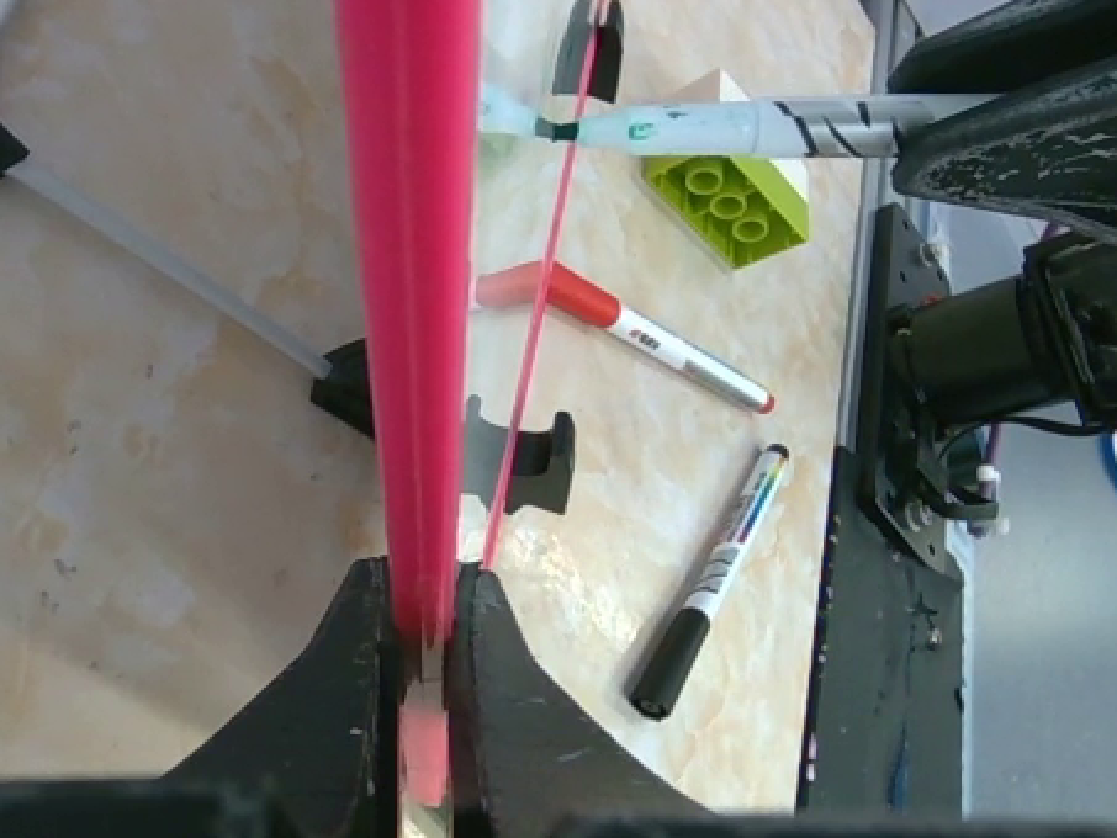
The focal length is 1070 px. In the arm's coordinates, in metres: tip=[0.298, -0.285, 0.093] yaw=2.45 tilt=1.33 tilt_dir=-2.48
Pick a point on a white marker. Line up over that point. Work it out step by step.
White marker: pixel (879, 124)
Where the gripper would land: (141, 673)
Gap right in the picture ~ 0.054 m
Gap up in the picture ~ 0.079 m
Picture right, in the arm's axes = (cos(yaw), sin(yaw)) = (cos(2.45), sin(2.45)) = (-0.770, 0.638)
Picture up, in the arm's axes = (-sin(yaw), cos(yaw)) = (-0.638, -0.770)
Move = gap right * picture right + gap up * picture up = 0.054 * (-0.770, 0.638) + 0.079 * (-0.638, -0.770) = (-0.092, -0.026) m
Target = tip + move = (0.298, -0.285) + (-0.092, -0.026) = (0.206, -0.311) m
Length of the move = sqrt((-0.092)**2 + (-0.026)**2) = 0.096 m
Lined up before the move (within 0.02 m)? 0.096 >= 0.02, so no
